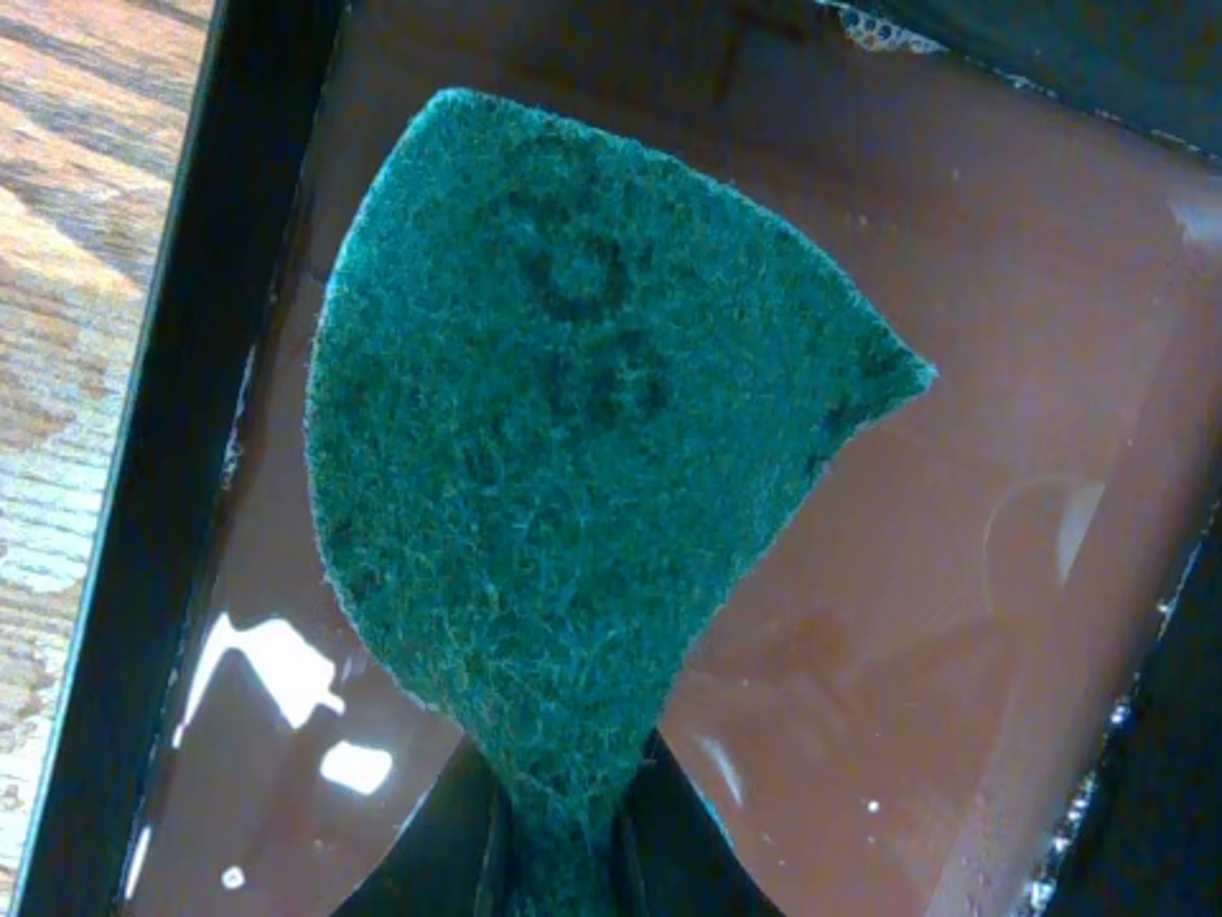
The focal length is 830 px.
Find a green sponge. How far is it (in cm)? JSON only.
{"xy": [609, 360], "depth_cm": 7.3}
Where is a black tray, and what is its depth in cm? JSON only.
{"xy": [1220, 72], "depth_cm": 12.1}
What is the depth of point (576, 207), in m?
0.07
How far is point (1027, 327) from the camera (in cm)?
14.7
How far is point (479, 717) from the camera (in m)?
0.07
